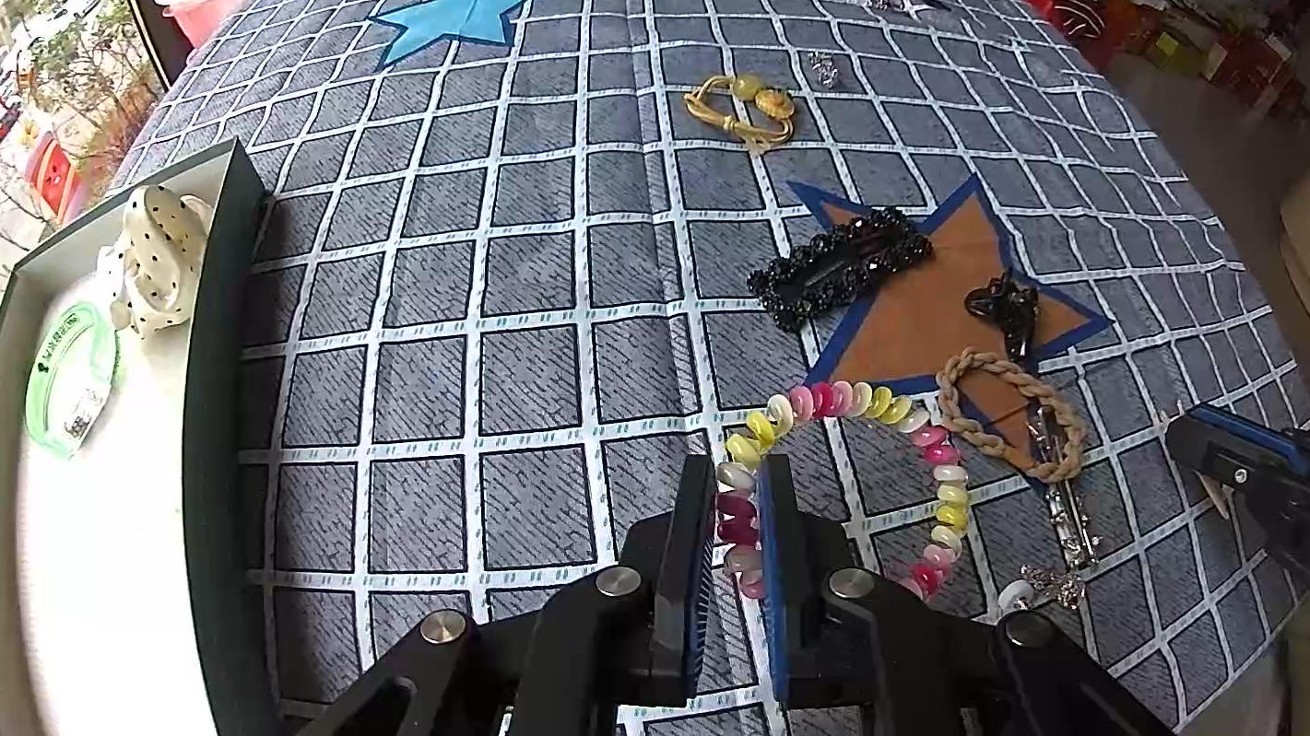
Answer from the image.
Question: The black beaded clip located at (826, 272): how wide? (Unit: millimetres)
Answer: 29 mm

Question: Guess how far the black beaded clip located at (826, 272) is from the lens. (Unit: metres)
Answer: 0.213 m

